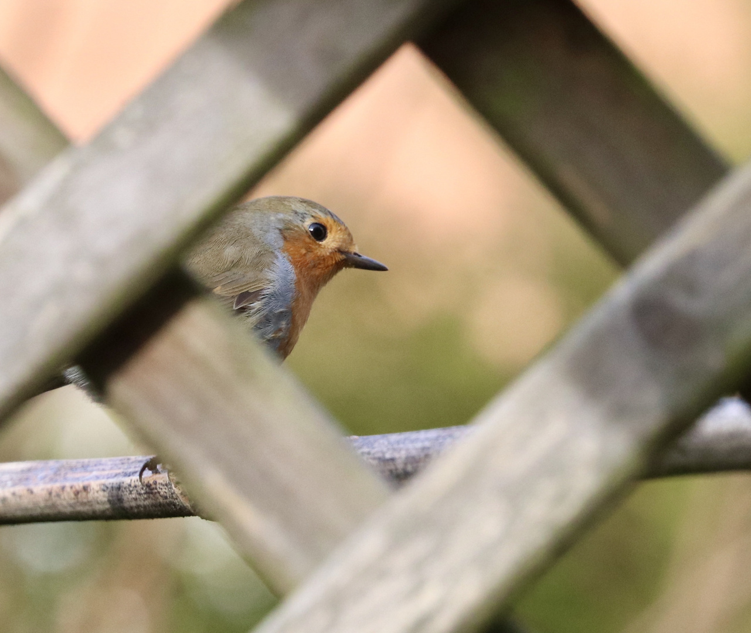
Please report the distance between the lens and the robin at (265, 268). It's about 421 millimetres away.
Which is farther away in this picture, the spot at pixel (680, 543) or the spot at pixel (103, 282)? The spot at pixel (680, 543) is deeper.
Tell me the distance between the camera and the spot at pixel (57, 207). 230 millimetres or so.
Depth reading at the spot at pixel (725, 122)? Close to 547 millimetres.
